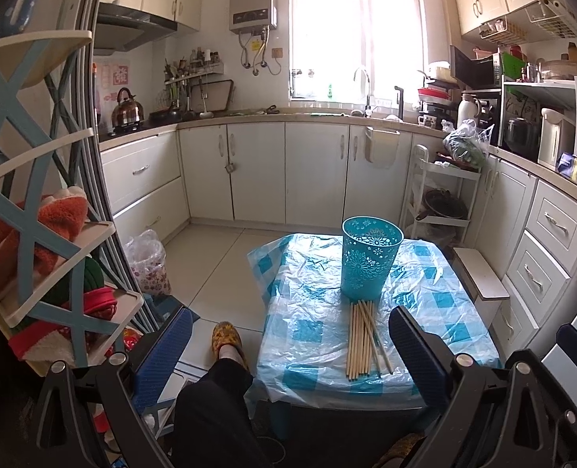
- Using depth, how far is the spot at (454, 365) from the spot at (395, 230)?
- about 0.48 m
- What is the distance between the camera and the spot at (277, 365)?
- about 0.37 m
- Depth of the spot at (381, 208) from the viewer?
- about 1.44 m
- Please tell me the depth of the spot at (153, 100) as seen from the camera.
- about 1.69 m
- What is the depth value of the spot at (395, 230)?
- about 0.51 m
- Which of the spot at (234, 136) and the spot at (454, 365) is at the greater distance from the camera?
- the spot at (234, 136)
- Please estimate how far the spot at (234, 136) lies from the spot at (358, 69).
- about 1.00 m
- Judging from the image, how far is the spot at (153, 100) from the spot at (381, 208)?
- about 2.07 m
